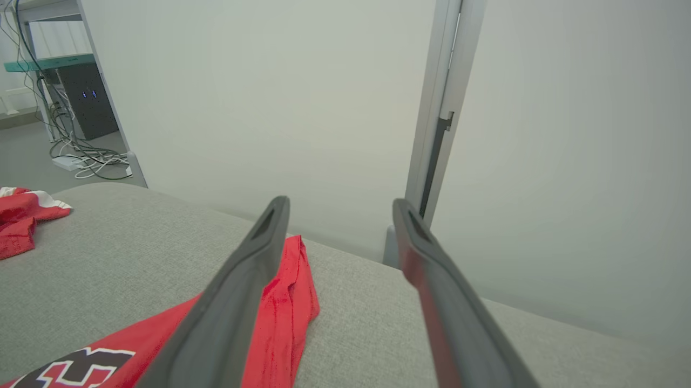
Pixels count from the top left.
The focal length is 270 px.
Note to self: check how much farther point 259,194 is from the camera than the jersey near 289,302.

It's 47.1 cm deeper.

Which lies at the greater depth: point 219,127 or point 369,88?

I think point 219,127.

Where along the depth axis is point 519,166, counting from the camera?

That's 42.8 cm.

Camera-to-point 449,79 range?

Its depth is about 42.1 cm.

Can you measure the jersey near 289,302 to point 449,79?

Roughly 40.0 cm in a straight line.

Give me the depth of point 555,281.

I'd say 48.8 cm.

